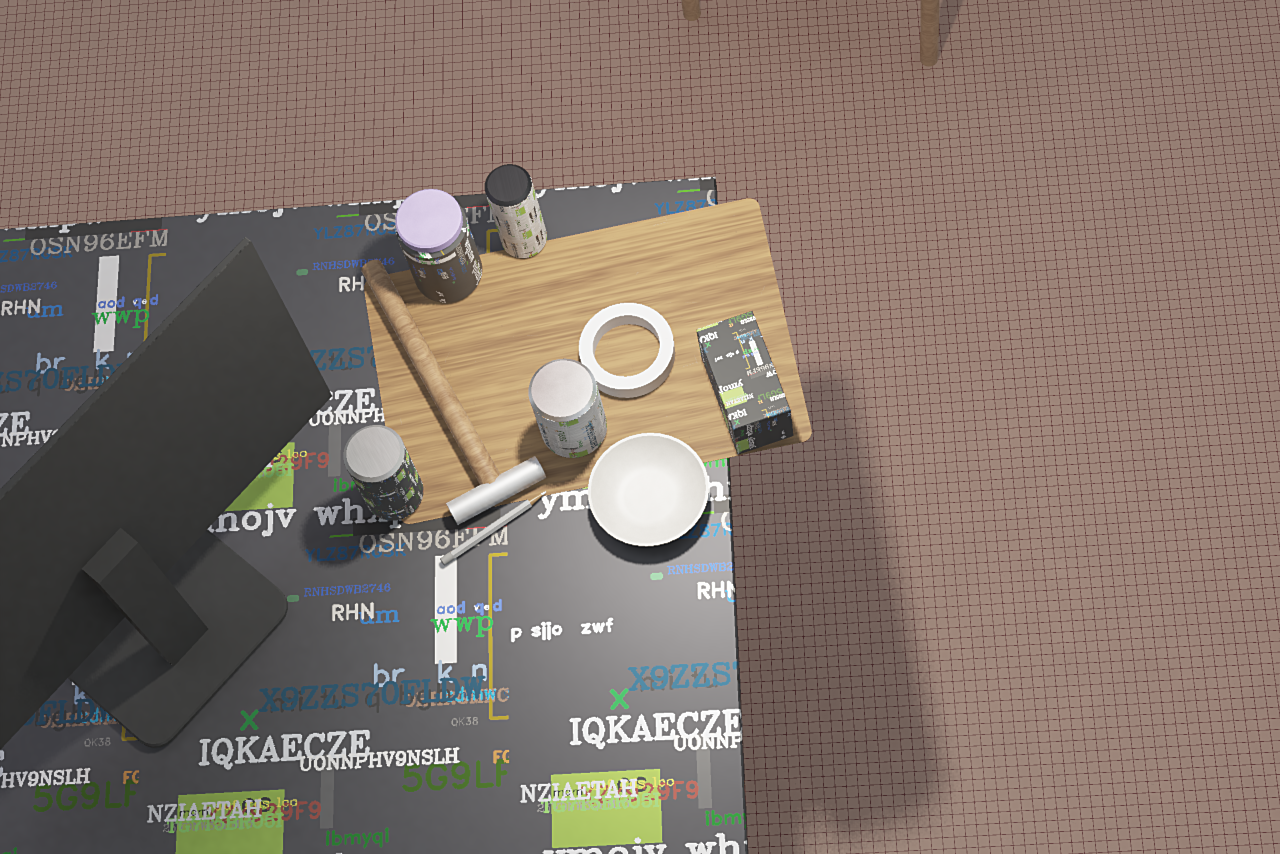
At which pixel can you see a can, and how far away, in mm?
(568, 408), 2624 mm

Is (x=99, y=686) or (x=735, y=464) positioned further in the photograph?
(x=735, y=464)

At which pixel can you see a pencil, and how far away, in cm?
[489,529], 268.8 cm

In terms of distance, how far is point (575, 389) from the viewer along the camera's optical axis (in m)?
2.63

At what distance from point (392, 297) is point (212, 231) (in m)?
0.25

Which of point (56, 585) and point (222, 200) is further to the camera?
point (222, 200)

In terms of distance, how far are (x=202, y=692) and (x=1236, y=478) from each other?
61.73 inches

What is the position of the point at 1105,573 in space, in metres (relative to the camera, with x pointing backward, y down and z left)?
(-3.441, 0.205, -0.651)

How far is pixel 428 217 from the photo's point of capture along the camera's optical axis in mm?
2700

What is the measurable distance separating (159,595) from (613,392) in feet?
1.80

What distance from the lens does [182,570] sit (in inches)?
106.46

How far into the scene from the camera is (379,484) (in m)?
2.61

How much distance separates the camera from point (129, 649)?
2.67 metres

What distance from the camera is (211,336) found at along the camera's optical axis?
7.728ft

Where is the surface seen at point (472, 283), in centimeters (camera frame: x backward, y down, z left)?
(-279.5, -16.3, 19.0)

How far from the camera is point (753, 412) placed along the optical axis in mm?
2643

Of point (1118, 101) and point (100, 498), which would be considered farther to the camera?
point (1118, 101)

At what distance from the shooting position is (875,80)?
3.79 meters

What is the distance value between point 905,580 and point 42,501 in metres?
1.51
